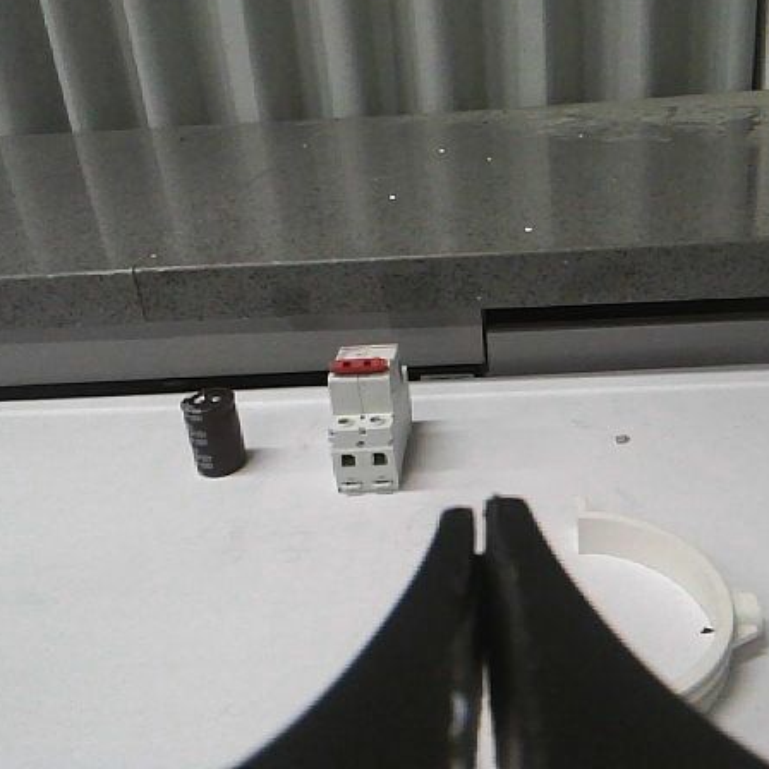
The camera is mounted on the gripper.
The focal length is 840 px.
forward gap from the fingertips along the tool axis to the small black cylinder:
34 cm
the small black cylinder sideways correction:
16 cm to the left
